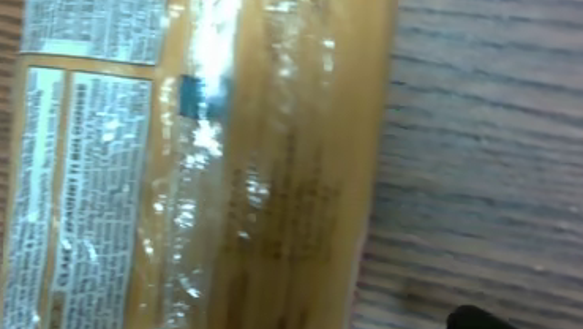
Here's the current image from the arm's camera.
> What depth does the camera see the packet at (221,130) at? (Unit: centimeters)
Its depth is about 10 cm.
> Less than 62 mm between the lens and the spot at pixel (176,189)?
No.
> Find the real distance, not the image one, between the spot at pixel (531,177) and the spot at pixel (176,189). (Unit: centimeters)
About 8 cm, straight-line.
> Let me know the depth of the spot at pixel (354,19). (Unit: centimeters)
Around 10 cm.
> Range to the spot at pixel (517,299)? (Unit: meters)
0.13 m or so.
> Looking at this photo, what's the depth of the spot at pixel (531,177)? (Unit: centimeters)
That's 13 cm.
